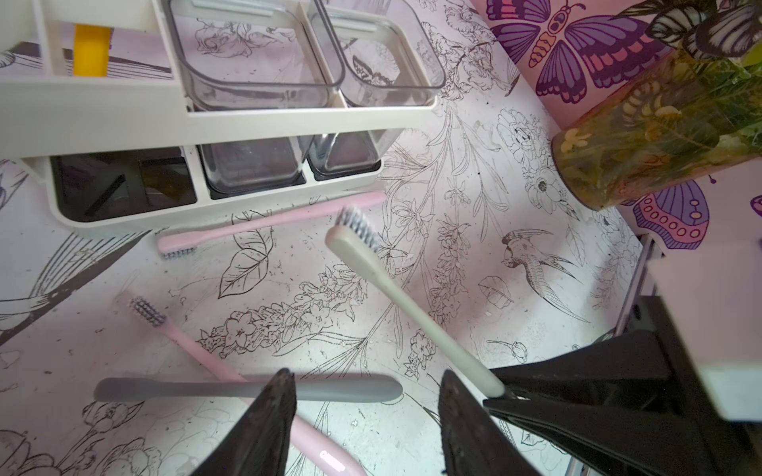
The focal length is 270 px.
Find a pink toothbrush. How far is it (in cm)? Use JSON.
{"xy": [178, 245], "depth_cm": 17.3}
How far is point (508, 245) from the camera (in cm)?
32.1
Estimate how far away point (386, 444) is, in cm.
19.1
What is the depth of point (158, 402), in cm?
14.9
